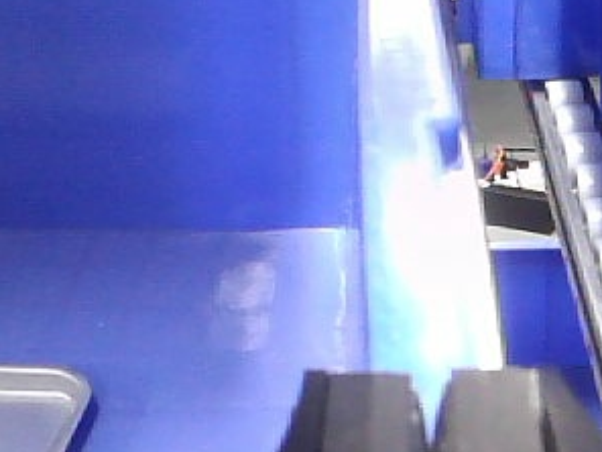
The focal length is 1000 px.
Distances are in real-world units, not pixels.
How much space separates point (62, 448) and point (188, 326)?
8.4cm

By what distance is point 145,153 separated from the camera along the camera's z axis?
48.7 cm

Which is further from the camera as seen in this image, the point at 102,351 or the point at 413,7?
the point at 102,351

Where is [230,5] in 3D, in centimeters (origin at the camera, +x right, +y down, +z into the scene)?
(-3.1, -9.8, 44.4)

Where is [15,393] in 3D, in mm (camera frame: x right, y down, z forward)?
(-110, 65, 411)

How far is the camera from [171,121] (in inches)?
18.74

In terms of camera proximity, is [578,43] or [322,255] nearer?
[322,255]

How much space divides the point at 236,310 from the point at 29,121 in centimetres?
13.3

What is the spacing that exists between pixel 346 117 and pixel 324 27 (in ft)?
0.151

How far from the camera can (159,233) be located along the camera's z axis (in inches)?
19.86

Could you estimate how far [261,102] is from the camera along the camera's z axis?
46.8cm

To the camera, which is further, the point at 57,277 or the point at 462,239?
the point at 57,277

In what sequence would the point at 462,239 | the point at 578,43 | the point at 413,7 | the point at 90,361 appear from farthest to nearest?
the point at 578,43, the point at 90,361, the point at 413,7, the point at 462,239

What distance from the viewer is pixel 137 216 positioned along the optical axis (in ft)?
1.655

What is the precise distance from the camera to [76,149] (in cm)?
48.7

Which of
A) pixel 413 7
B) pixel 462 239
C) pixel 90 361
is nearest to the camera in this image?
pixel 462 239

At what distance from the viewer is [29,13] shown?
1.485 feet

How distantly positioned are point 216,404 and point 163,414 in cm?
2.0

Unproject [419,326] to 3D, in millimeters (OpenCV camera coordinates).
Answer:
(20, 17, 172)

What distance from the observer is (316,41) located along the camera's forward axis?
45.0cm

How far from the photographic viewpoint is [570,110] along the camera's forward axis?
0.605 meters

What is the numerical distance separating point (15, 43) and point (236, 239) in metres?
0.134

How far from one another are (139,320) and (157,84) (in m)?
0.107
